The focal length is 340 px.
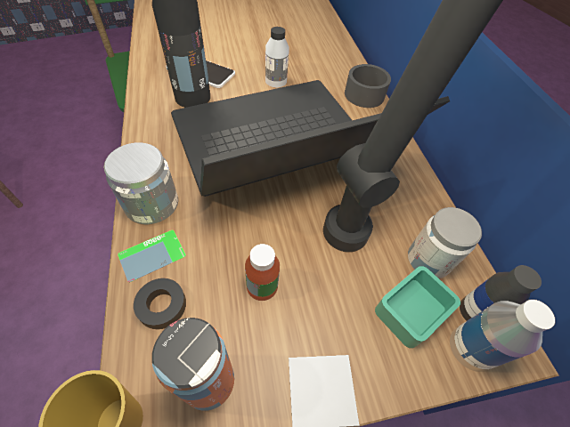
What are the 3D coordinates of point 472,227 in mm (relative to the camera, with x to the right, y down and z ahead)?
(246, 18, 444)

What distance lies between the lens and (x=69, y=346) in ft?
4.079

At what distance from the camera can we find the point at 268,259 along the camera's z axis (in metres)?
0.407

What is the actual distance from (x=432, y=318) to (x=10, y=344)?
146.8 centimetres

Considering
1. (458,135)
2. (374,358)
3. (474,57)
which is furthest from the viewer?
(458,135)

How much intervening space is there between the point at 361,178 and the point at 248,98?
15.99 inches

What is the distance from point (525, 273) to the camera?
0.391 meters

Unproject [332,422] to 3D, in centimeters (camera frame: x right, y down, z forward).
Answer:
(5.5, 24.2, 39.1)

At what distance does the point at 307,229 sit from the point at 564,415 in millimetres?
1353

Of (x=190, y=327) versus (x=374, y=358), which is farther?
(x=374, y=358)

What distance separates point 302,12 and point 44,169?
4.977 ft

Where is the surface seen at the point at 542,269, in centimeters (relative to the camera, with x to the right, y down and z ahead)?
(49.3, 10.8, 64.7)

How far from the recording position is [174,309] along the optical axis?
44.0 cm

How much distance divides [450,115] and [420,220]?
1.364 ft

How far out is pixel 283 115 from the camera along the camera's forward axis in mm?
690

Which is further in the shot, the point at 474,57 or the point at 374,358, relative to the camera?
the point at 474,57

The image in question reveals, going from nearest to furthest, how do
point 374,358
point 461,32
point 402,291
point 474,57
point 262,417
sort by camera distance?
point 461,32 → point 262,417 → point 374,358 → point 402,291 → point 474,57

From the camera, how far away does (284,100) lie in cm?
71.8

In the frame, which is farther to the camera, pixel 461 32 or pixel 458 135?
pixel 458 135

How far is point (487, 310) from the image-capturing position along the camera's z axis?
387 mm

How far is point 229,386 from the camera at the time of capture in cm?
37.1

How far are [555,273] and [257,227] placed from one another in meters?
0.554

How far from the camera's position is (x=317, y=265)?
1.673 feet
